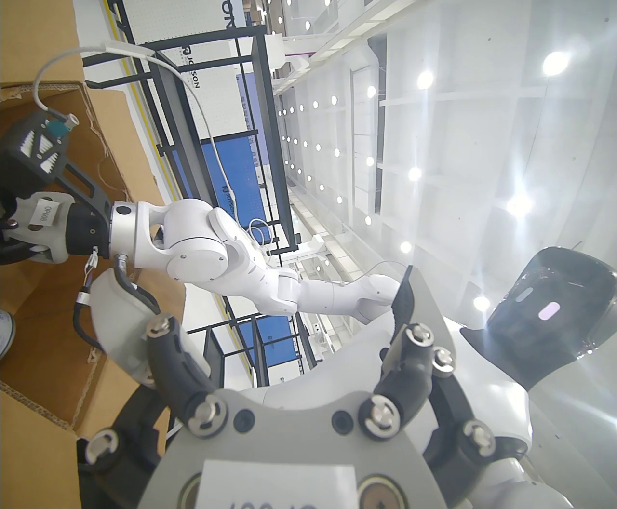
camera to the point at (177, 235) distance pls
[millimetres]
275 millimetres
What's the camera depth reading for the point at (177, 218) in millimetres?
288 millimetres
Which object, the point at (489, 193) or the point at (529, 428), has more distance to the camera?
The point at (489, 193)
